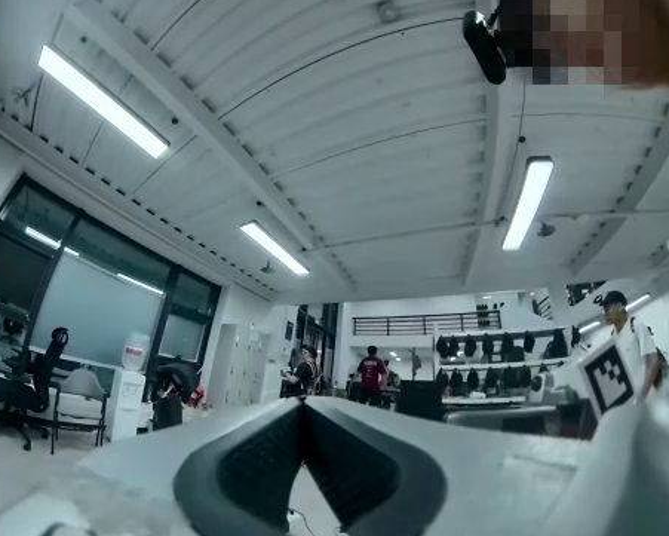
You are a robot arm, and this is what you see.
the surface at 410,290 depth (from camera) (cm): 365
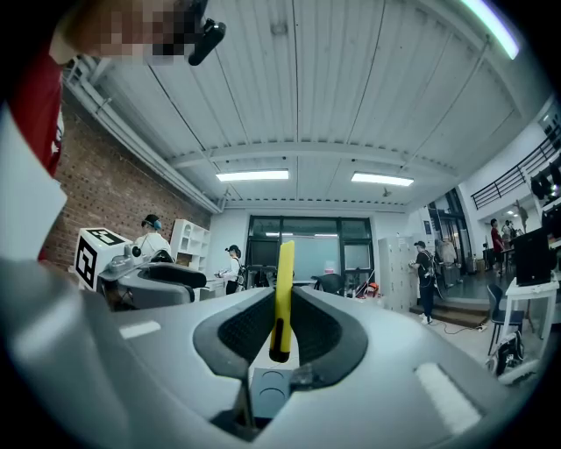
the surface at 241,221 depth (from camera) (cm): 348
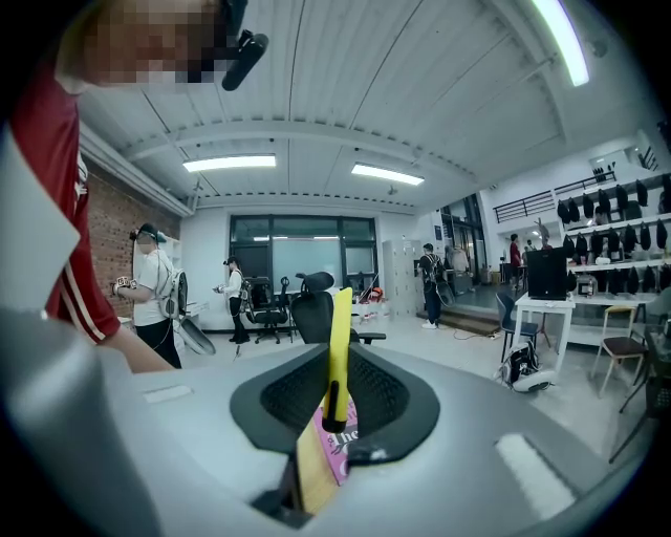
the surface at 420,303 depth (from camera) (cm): 338
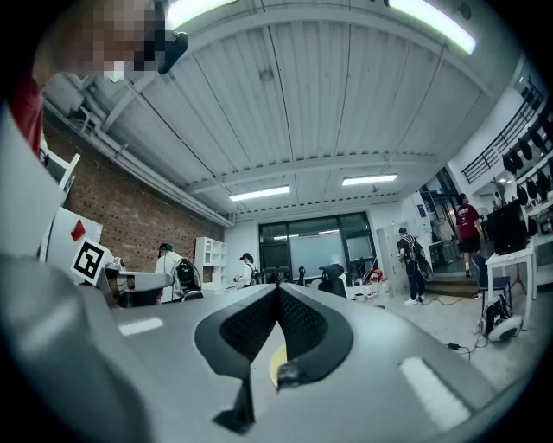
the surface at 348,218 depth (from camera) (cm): 378
